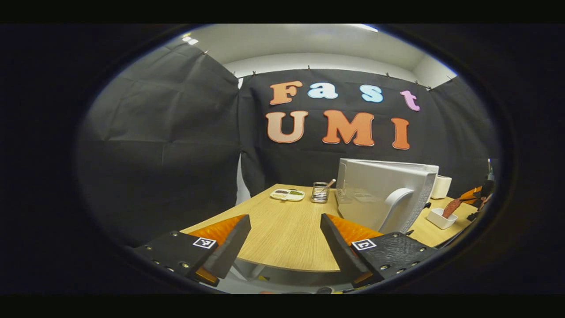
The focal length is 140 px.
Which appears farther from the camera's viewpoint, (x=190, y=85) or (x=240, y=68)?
(x=240, y=68)

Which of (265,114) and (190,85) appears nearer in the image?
(190,85)

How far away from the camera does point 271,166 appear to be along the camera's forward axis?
3.780 feet

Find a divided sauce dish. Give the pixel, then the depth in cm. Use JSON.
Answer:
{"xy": [288, 194], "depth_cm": 75.8}

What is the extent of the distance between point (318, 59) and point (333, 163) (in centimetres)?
116.9

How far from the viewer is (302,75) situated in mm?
989

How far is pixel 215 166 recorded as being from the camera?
0.928 metres

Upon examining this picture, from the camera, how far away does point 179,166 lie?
0.646 meters

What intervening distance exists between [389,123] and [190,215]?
1.555m

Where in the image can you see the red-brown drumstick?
(450, 206)

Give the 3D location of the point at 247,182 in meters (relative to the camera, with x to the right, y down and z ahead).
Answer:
(-0.313, 0.203, 1.227)

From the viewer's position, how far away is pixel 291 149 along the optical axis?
1.073m

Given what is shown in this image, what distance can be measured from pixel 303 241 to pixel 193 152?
2.607 feet

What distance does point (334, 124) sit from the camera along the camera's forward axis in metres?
0.947

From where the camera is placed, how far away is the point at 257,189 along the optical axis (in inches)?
48.09

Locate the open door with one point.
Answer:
(384,194)

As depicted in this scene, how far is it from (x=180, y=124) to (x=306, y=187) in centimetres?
97.4

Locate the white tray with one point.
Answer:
(437, 218)

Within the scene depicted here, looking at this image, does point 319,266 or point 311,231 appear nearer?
point 319,266

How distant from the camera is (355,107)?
0.889 meters

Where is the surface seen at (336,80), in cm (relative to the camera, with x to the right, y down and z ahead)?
(44.0, -75.8, 91.4)
